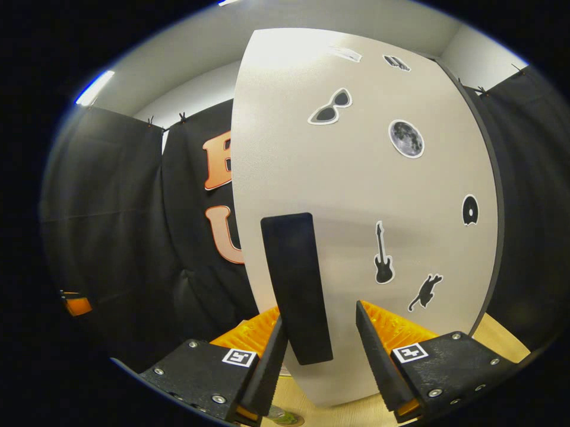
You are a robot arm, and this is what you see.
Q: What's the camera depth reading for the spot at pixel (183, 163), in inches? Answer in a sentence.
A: The camera is 37.5 in from the spot at pixel (183, 163).
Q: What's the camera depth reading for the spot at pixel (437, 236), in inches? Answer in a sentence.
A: The camera is 5.0 in from the spot at pixel (437, 236).
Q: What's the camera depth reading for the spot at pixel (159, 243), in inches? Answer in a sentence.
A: The camera is 29.0 in from the spot at pixel (159, 243).
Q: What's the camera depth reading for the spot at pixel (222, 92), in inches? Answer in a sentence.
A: The camera is 38.4 in from the spot at pixel (222, 92).
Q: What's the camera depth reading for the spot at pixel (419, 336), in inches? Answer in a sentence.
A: The camera is 2.4 in from the spot at pixel (419, 336).
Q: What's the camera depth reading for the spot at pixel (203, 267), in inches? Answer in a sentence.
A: The camera is 35.3 in from the spot at pixel (203, 267).
